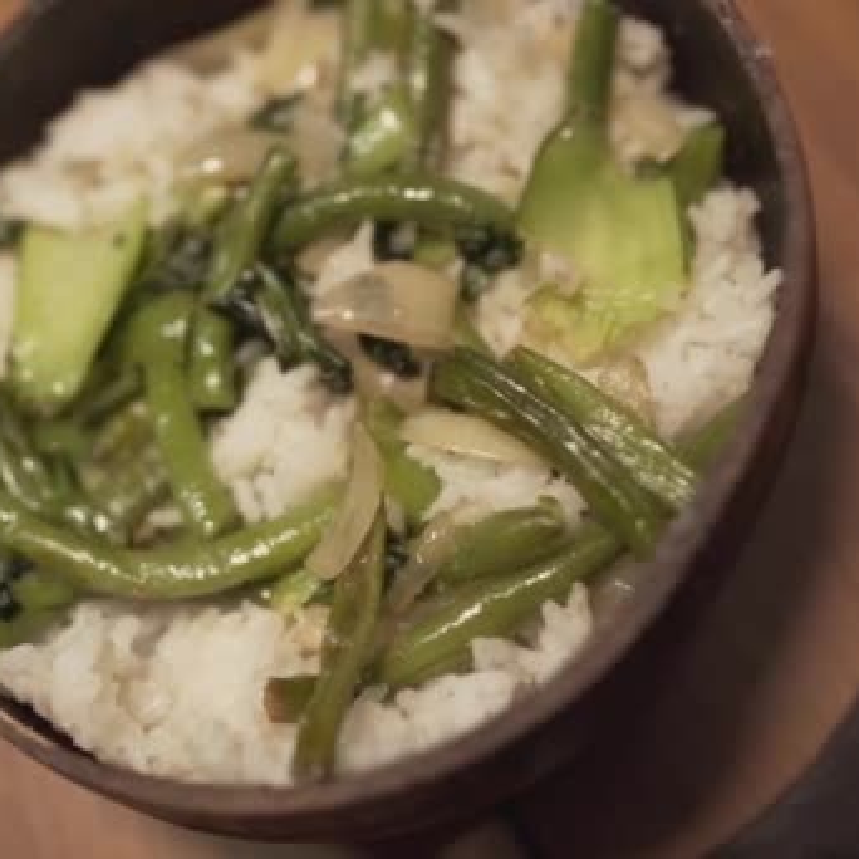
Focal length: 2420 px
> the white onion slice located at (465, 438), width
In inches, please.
About 0.2 in, judging by the image.
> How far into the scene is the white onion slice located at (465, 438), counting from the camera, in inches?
About 13.2 in from the camera.
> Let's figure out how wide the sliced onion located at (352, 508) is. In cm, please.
I'd say 0.5 cm.
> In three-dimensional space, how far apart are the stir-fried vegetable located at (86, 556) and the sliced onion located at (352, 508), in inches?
Best guess: 1.6 in.
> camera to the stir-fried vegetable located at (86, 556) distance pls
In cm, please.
Somewhere near 34.3 cm.
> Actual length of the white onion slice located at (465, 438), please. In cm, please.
close to 2.0 cm
